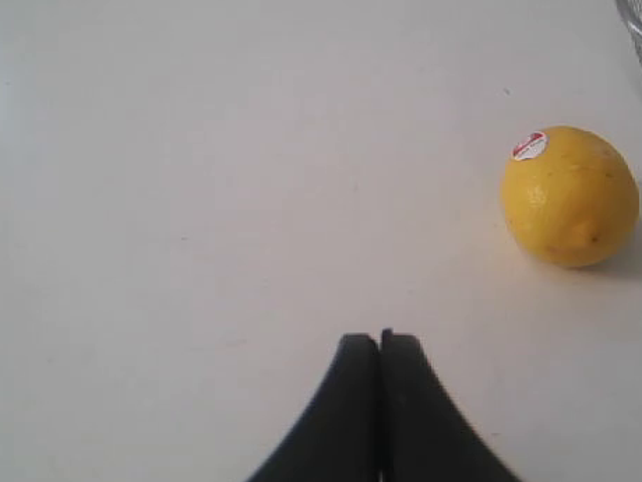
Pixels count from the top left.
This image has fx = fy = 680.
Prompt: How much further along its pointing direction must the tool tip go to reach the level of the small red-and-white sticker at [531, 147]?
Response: 6.9 in

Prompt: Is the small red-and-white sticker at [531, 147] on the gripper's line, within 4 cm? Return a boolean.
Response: false

